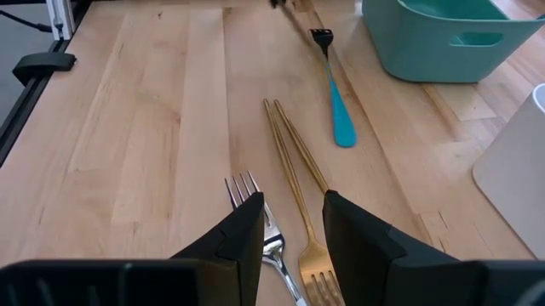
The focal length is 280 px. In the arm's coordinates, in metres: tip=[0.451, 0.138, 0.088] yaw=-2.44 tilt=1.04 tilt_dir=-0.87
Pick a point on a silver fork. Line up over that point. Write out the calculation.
Silver fork: at (272, 244)
Where the gripper would land: (287, 272)
Gap right in the picture ≈ -0.010 m
Gap up in the picture ≈ 0.019 m
Picture right, in the arm's axes = (cos(yaw), sin(yaw)) = (cos(-2.44), sin(-2.44)) = (-0.764, -0.645)
Picture up, in the arm's axes = (-sin(yaw), cos(yaw)) = (0.645, -0.764)
Move = gap right · picture right + gap up · picture up = -0.010 · (-0.764, -0.645) + 0.019 · (0.645, -0.764) = (0.020, -0.008) m
New position = tip + move = (0.451, 0.138) + (0.020, -0.008) = (0.471, 0.130) m
Distance to move = √(0.020² + (-0.008)²) = 0.022 m
Lined up before moving (within 0.02 m)? 0.022 ≥ 0.02, so no
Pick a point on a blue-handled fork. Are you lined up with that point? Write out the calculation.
Blue-handled fork: at (335, 97)
Where the gripper would land: (287, 272)
Gap right in the picture ≈ 0.057 m
Gap up in the picture ≈ 0.176 m
Picture right, in the arm's axes = (cos(yaw), sin(yaw)) = (cos(-2.44), sin(-2.44)) = (-0.764, -0.645)
Picture up, in the arm's axes = (-sin(yaw), cos(yaw)) = (0.645, -0.764)
Move = gap right · picture right + gap up · picture up = 0.057 · (-0.764, -0.645) + 0.176 · (0.645, -0.764) = (0.070, -0.171) m
New position = tip + move = (0.451, 0.138) + (0.070, -0.171) = (0.521, -0.033) m
Distance to move = √(0.070² + (-0.171)²) = 0.185 m
Lined up (within 0.02 m)? 0.185 ≥ 0.02, so no
